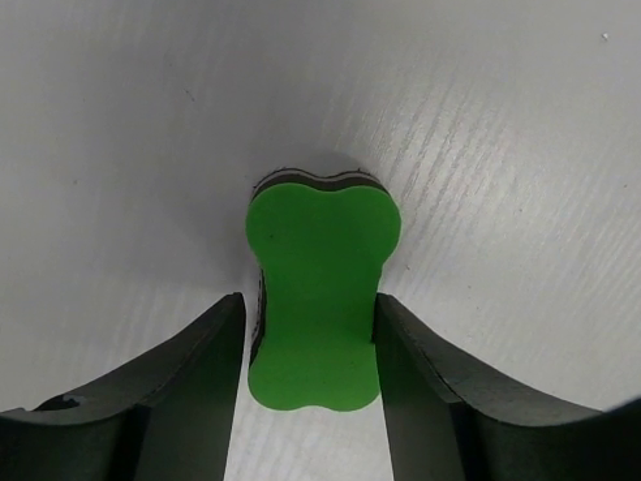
Q: At what distance from the camera does the small green block eraser seen at <321, 305> appear?
A: 0.141 m.
Q: How far is the point at <603, 31> to the small green block eraser seen at <321, 305>?
A: 0.105 m.
Q: Of the two, the point at <560, 297> and the point at <424, 90>, which one is farther back?
A: The point at <560, 297>.
Q: Find the distance between the point at <63, 366> and the camera.
A: 0.169 m.
